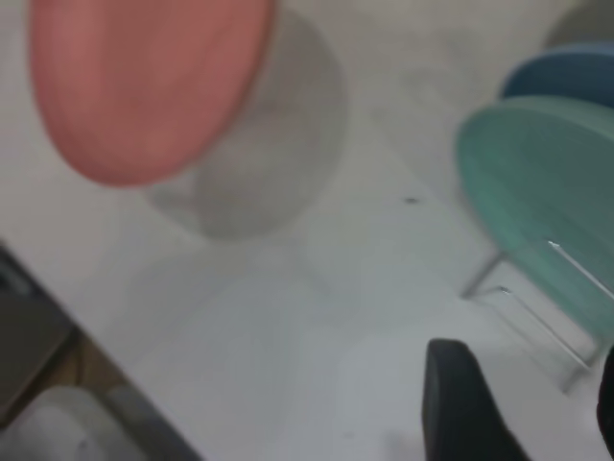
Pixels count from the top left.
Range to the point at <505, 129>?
Maybe 29.6 cm.

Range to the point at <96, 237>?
Maybe 48.0 cm.

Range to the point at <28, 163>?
Maybe 50.9 cm.

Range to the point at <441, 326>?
Maybe 40.8 cm.

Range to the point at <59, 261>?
Maybe 48.1 cm.

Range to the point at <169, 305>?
Maybe 45.3 cm.

